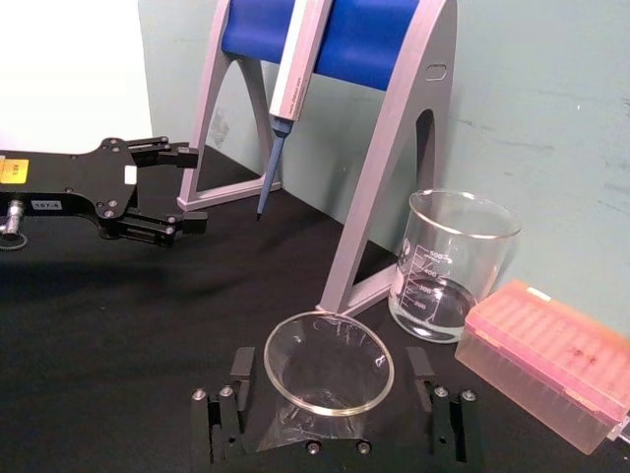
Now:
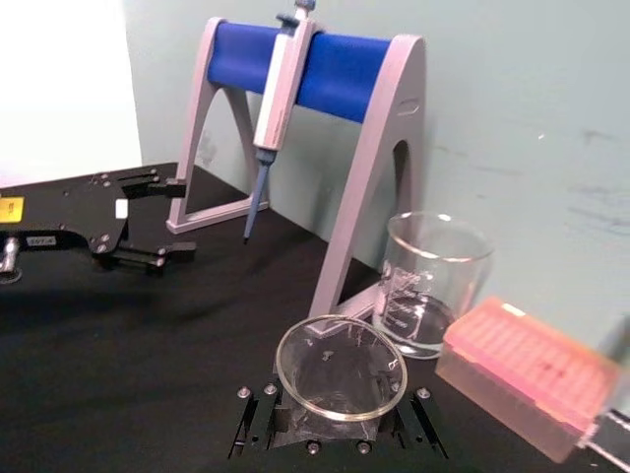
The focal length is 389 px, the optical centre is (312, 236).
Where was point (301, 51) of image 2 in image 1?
[322, 14]
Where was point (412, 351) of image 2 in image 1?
[429, 334]
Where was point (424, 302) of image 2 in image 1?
[443, 285]
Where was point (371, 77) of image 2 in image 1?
[396, 40]
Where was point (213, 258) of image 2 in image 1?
[224, 236]
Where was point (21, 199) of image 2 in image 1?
[26, 161]
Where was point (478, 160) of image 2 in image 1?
[507, 134]
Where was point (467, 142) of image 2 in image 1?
[495, 115]
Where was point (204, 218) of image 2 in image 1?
[215, 196]
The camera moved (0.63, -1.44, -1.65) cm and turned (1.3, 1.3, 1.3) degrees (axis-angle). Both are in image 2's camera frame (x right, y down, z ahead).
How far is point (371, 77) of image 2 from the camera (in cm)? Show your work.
Same point in image 1: (396, 40)
Lens distortion: small
With the camera's turn undone = (396, 40) rotated by (-1.3, -1.3, -1.3) degrees = (382, 50)
Disparity in y = 50 − 77 = -27 px
Pixels from centre = 50 − 236 = -186 px
Depth = (focal length × move down − pixels from centre × move ahead) ÷ disparity = (389 × (-1.44) − (-186) × (-1.65)) ÷ (-27) = (-560.16 − 306.9) ÷ (-27) = -867.06 ÷ (-27) = 32.1 cm
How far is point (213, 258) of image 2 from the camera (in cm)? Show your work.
Same point in image 1: (224, 236)
Lens distortion: small
With the camera's turn undone = (224, 236) rotated by (-1.3, -1.3, -1.3) degrees = (215, 247)
Disparity in y = 247 − 258 = -11 px
Pixels from centre = 247 − 236 = 11 px
Depth = (focal length × move down − pixels from centre × move ahead) ÷ disparity = (389 × (-1.44) − 11 × (-1.65)) ÷ (-11) = (-560.16 − (-18.15)) ÷ (-11) = -542.01 ÷ (-11) = 49.3 cm
